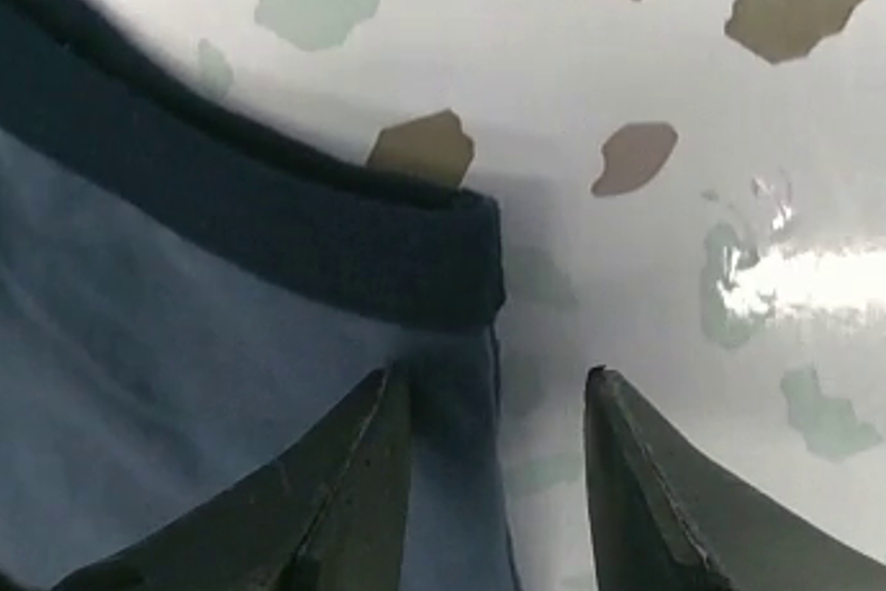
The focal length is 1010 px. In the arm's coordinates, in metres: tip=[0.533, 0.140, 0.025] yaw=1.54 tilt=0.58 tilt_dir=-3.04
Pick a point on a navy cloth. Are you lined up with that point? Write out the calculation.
Navy cloth: at (6, 301)
Where the gripper would land: (498, 375)
Offset right in the image ≈ -0.078 m
Offset up in the image ≈ 0.009 m
Image right, in the arm's axes = (cos(yaw), sin(yaw)) = (cos(1.54), sin(1.54)) = (0.031, 1.000)
Image up, in the arm's axes = (-sin(yaw), cos(yaw)) = (-1.000, 0.031)
Move = offset right × image right + offset up × image up = -0.078 × (0.031, 1.000) + 0.009 × (-1.000, 0.031) = (-0.011, -0.078) m
New position = tip + move = (0.533, 0.140) + (-0.011, -0.078) = (0.522, 0.062) m
Distance to move = √((-0.011)² + (-0.078)²) = 0.079 m
Lined up (within 0.02 m)? 0.079 ≥ 0.02, so no
